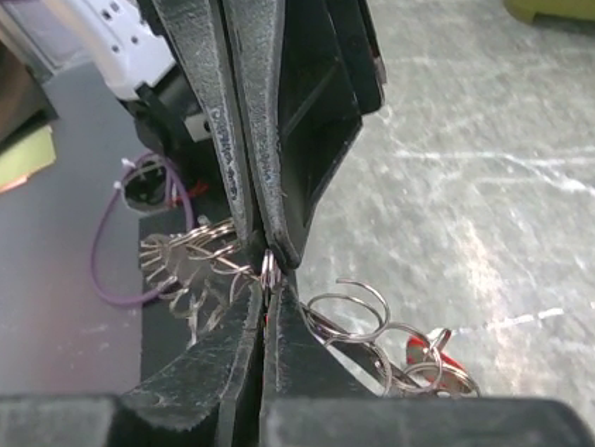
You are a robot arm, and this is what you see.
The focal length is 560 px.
Question: Where along the depth axis is the point at (275, 172), counting from the camera?
Answer: 0.145 m

Question: If you measured from the camera, would the point at (568, 138) or the point at (292, 267) be closer?
Answer: the point at (292, 267)

Question: What's the front-to-back distance from the point at (248, 217) to the point at (126, 85), relative to the camera?
Answer: 0.334 m

